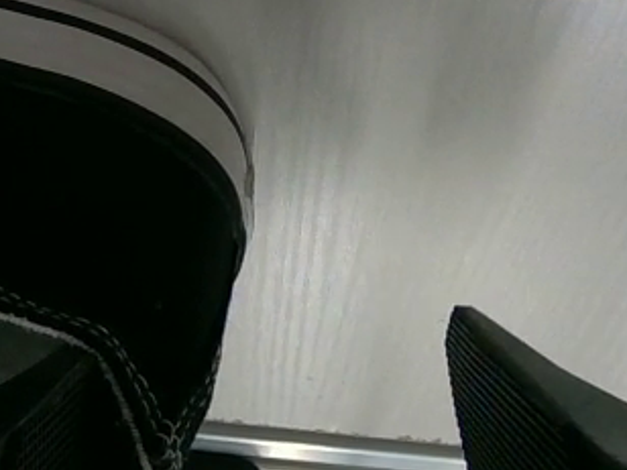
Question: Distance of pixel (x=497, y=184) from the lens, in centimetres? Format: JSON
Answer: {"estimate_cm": 18.3}

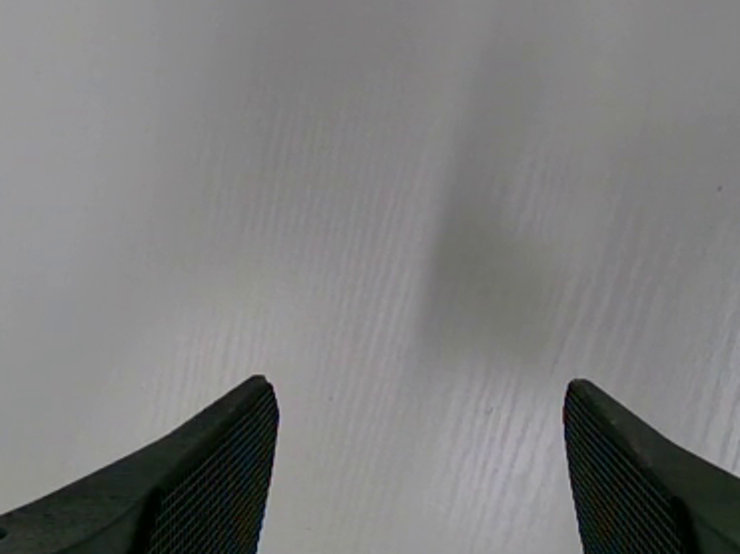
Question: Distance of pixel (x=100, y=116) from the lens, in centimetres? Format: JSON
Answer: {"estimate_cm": 29.0}

